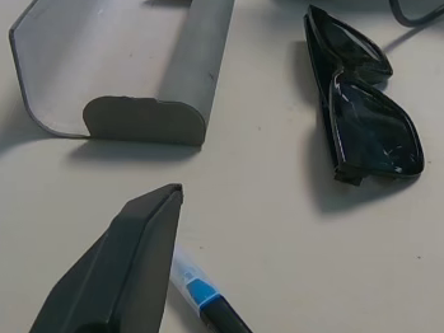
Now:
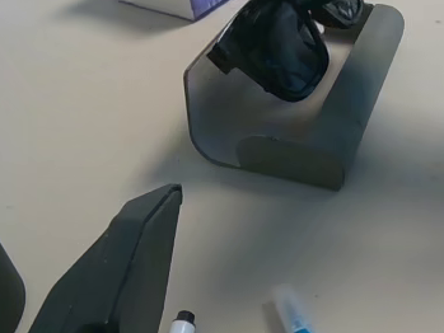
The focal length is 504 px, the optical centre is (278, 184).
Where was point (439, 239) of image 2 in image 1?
[307, 174]
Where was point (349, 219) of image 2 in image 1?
[217, 170]
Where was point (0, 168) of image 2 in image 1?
out of view
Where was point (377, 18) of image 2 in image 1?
out of view
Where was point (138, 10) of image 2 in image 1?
out of view
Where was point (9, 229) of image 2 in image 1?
out of view
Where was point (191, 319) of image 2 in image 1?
hidden
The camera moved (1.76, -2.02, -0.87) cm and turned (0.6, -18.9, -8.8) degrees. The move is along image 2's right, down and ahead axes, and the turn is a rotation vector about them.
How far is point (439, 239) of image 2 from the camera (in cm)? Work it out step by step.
Same point in image 1: (307, 174)
Lens distortion: small
With the camera's turn undone = (307, 174) rotated by (-0.6, 18.9, 8.8) degrees = (484, 197)
Disparity in x = 484 − 439 = 45 px
Pixels from centre = 484 − 278 = 206 px
Depth = (focal length × move right − pixels from centre × move ahead) ÷ disparity = (504 × 1.76 − 206 × (-0.87)) ÷ 45 = (887.04 − (-179.22)) ÷ 45 = 1066.26 ÷ 45 = 23.7 cm
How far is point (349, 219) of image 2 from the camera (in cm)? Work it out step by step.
Same point in image 1: (217, 170)
Lens distortion: small
With the camera's turn undone = (217, 170) rotated by (-0.6, 18.9, 8.8) degrees = (387, 179)
Disparity in y = 179 − 219 = -40 px
Pixels from centre = 179 − 184 = -5 px
Depth = (focal length × move down − pixels from centre × move ahead) ÷ disparity = (504 × (-2.02) − (-5) × (-0.87)) ÷ (-40) = (-1018.08 − 4.35) ÷ (-40) = -1022.43 ÷ (-40) = 25.6 cm
